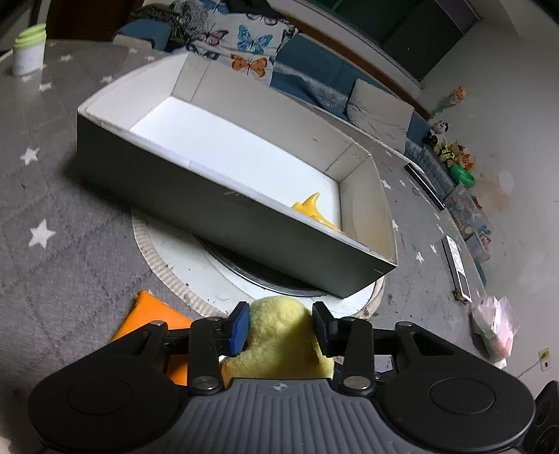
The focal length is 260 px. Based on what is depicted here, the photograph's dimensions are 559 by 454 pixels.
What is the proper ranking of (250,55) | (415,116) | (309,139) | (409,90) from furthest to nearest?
(409,90) → (415,116) → (250,55) → (309,139)

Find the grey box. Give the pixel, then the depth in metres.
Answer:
[224, 217], 0.177 metres

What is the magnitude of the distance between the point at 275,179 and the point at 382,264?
15.5cm

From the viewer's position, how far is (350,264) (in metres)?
0.21

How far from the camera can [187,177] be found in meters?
0.15

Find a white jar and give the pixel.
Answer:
[28, 52]

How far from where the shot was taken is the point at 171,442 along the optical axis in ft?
0.13

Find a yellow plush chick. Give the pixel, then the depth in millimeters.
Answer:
(280,335), 129 millimeters

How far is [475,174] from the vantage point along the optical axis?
69.29 inches

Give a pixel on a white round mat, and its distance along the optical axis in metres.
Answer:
[182, 258], 0.187 metres

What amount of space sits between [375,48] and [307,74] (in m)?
1.08

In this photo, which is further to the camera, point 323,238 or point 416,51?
point 416,51

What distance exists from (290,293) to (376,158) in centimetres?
44.7

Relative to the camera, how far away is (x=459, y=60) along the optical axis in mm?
1780

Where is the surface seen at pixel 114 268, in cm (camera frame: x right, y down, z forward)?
(-11.6, 1.5, 15.3)

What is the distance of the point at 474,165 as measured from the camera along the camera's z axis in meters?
1.77

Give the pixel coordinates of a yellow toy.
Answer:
(313,210)

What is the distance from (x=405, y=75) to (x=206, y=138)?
9.665 feet

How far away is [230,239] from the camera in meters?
0.20

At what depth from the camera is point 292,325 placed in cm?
13.2

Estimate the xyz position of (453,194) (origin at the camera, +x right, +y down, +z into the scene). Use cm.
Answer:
(137.9, -41.0, 172.2)

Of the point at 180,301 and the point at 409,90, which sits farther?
the point at 409,90
